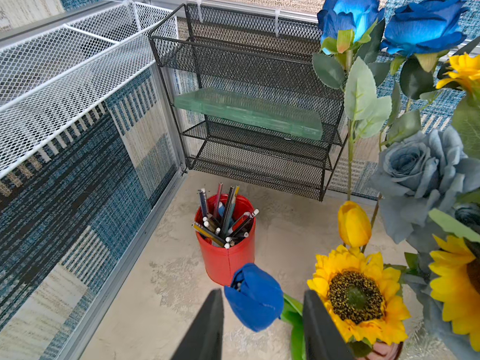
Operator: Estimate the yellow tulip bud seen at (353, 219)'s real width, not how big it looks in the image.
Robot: Something like 1.2in.
